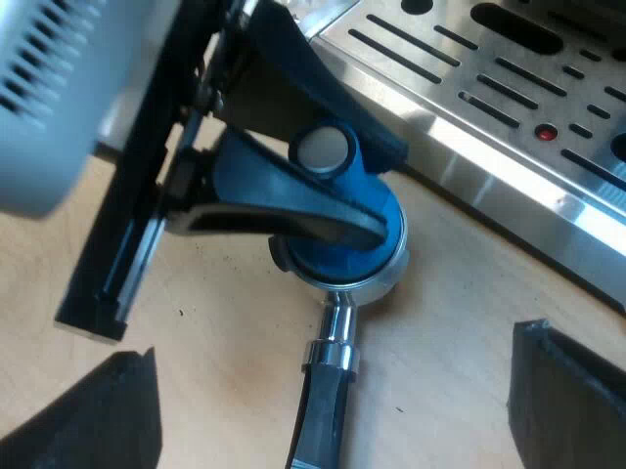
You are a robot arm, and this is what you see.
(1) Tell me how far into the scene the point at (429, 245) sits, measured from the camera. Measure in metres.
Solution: 0.335 metres
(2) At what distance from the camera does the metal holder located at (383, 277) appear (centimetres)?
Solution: 26.1 centimetres
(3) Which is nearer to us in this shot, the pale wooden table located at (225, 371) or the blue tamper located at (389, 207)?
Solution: The blue tamper
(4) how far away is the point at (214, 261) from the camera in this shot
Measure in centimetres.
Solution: 34.6 centimetres
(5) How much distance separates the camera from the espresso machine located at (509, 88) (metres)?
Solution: 0.312 metres
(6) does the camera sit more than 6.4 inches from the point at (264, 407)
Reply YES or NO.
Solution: YES
